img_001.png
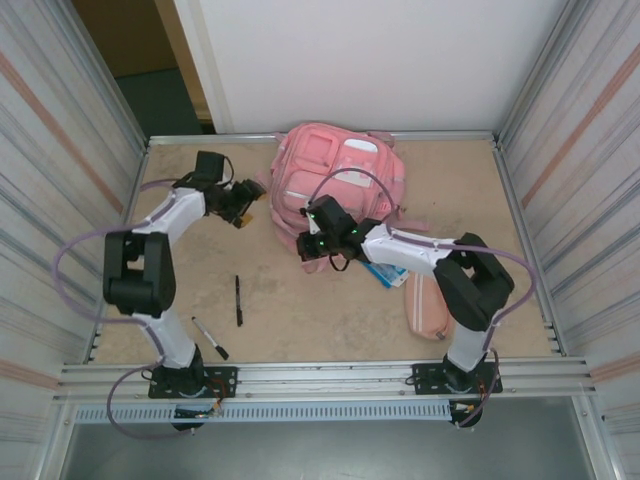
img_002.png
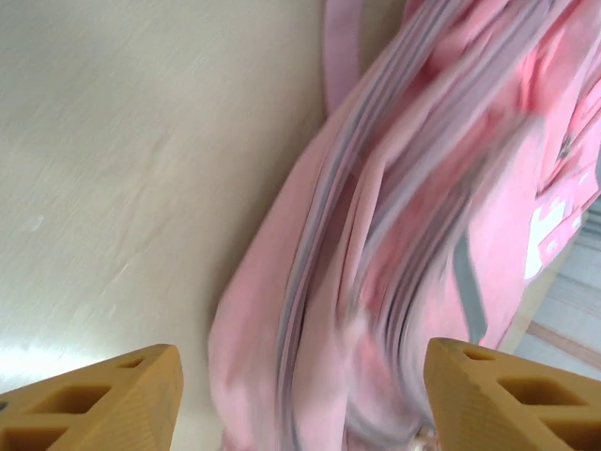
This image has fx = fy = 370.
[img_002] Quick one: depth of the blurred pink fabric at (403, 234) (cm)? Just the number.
16.1
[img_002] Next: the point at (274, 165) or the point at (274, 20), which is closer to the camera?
point at (274, 20)
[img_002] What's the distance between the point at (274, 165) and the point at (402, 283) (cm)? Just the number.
8.4
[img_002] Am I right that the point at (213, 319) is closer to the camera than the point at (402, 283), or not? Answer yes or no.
no
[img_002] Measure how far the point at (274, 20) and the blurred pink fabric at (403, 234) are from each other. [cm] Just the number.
10.9
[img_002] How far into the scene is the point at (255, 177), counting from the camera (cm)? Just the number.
18.2
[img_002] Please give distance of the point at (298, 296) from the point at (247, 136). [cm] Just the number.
7.6
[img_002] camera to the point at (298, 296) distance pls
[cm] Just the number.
15.7
